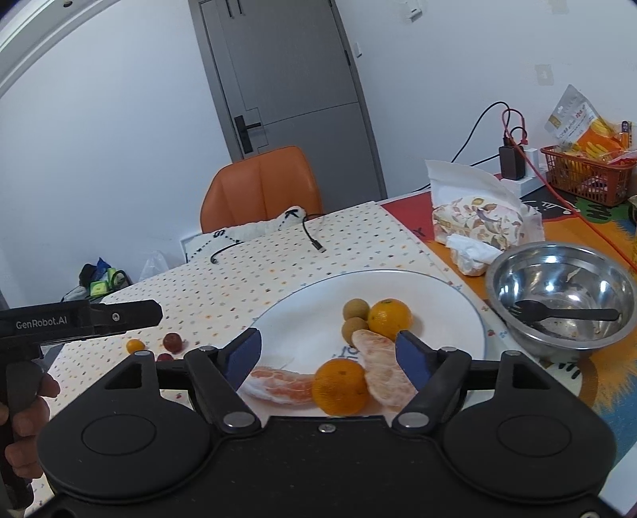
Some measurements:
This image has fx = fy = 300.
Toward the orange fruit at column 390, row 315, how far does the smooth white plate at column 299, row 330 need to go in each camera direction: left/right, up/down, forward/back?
Right: 7.9 centimeters; up: 2.3 centimeters; back: 4.9 centimeters

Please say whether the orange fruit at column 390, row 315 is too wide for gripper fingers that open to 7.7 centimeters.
No

